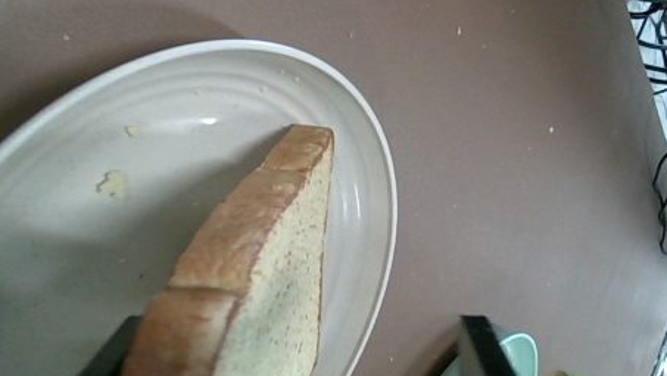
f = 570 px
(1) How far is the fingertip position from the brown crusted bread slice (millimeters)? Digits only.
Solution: 53
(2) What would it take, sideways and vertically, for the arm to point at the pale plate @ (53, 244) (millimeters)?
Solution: left: 76, then up: 24
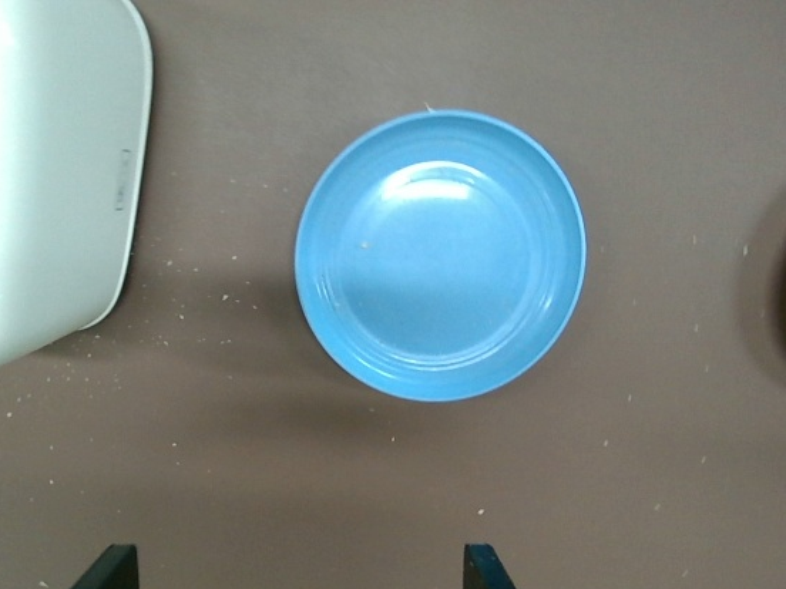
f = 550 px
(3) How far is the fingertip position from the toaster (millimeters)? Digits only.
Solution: 217
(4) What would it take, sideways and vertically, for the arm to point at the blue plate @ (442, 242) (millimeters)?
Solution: right: 84, then up: 116
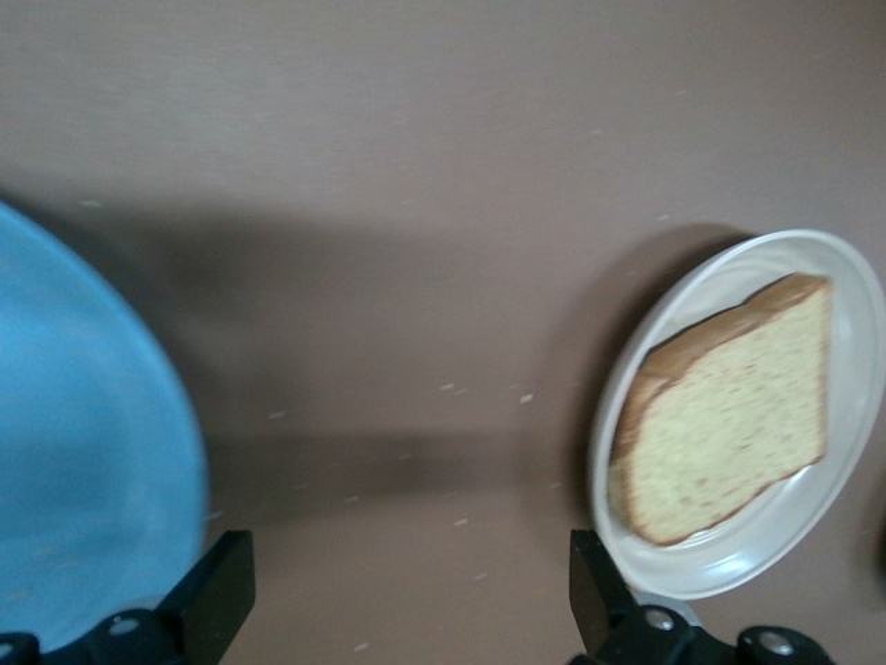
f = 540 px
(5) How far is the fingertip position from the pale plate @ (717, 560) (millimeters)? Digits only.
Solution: 222
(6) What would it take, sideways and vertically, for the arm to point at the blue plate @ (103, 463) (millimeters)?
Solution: left: 96, then up: 23
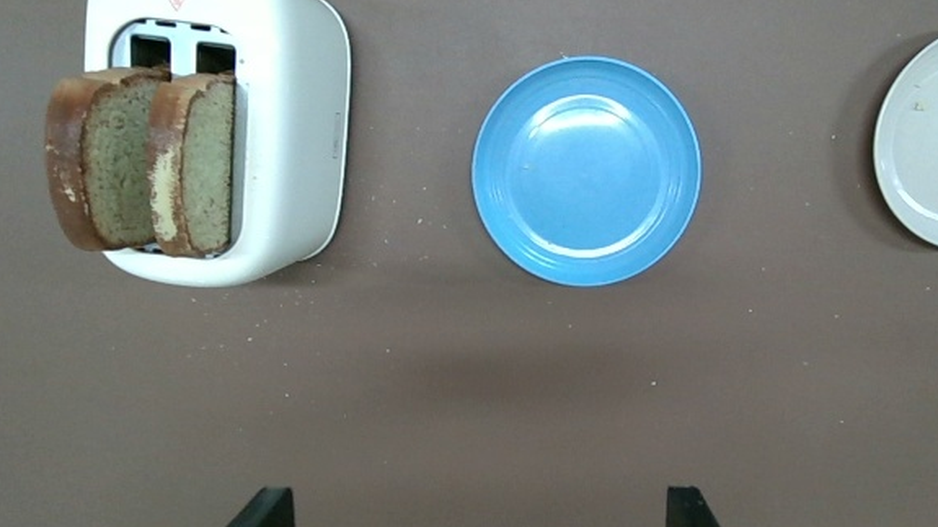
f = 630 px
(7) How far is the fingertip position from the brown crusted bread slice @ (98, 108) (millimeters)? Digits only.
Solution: 319
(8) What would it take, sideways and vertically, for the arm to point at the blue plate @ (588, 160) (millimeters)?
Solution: right: 67, then up: 116
